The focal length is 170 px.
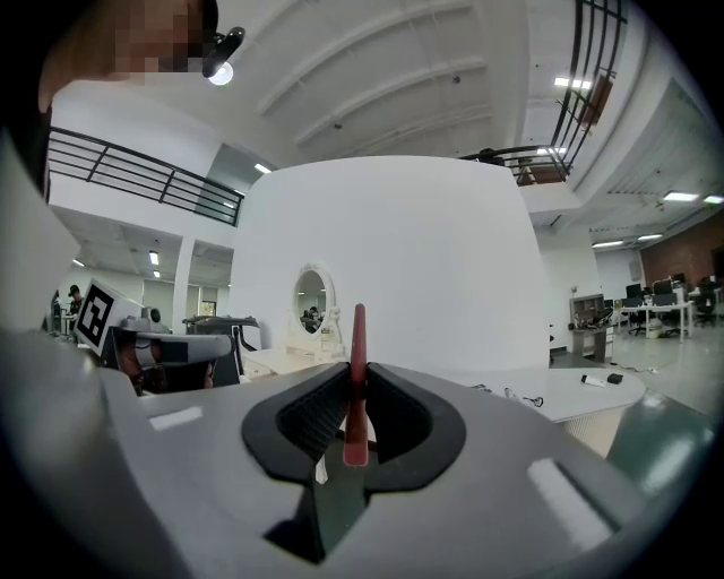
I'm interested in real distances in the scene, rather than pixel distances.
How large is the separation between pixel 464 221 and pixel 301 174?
79.16 inches

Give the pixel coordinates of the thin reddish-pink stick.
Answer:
(359, 334)

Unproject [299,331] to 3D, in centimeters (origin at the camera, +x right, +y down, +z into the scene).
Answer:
(-59.5, 44.2, 152.0)

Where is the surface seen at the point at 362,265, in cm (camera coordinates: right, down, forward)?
(0.0, -15.2, 129.5)

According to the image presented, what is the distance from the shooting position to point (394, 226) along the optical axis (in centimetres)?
120.1

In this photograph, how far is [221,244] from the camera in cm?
257.5

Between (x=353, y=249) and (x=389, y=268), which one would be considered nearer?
(x=389, y=268)

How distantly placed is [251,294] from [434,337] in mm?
2308

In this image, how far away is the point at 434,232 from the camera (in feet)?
3.446

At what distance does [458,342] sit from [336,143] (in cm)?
591.3

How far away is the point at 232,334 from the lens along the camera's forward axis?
1.385m

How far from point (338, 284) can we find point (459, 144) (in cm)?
590.9

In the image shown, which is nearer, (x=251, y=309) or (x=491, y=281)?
(x=491, y=281)

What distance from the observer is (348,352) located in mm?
1257

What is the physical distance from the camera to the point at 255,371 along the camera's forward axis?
3.881 feet

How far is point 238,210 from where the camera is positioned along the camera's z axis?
9.764 feet

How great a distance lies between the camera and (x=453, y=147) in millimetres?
4078

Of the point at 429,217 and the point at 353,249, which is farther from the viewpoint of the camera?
the point at 353,249
